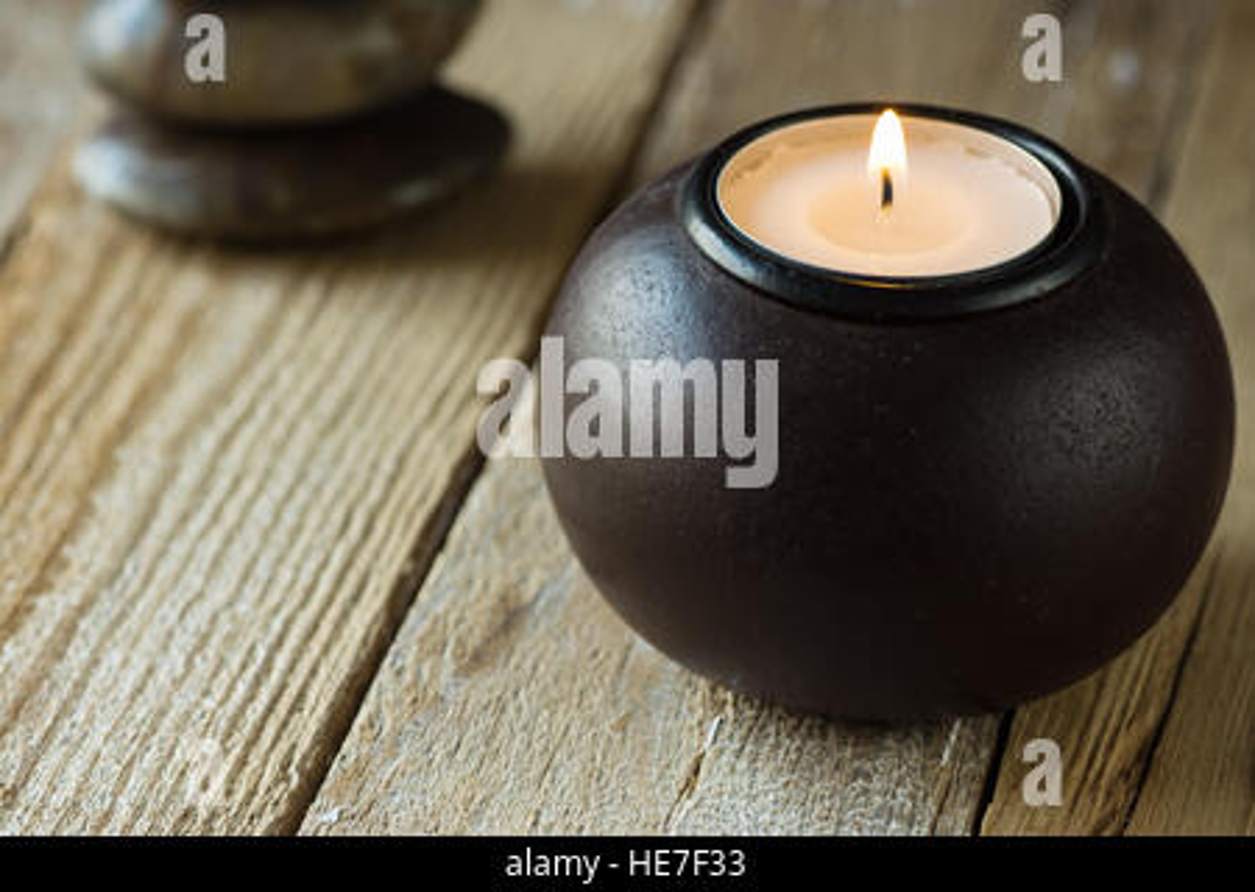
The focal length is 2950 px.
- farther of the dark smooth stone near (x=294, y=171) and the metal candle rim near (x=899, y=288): The dark smooth stone.
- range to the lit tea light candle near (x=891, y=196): 33.9 centimeters.
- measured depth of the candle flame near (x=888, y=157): 34.0 centimeters.
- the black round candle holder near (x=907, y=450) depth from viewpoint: 31.4 centimeters.
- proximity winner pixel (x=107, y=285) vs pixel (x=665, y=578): Pixel (x=665, y=578).
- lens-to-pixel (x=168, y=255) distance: 45.5 centimeters.
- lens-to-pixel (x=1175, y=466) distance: 32.3 centimeters.
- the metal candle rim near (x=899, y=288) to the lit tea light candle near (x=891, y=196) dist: 2.7 centimeters.
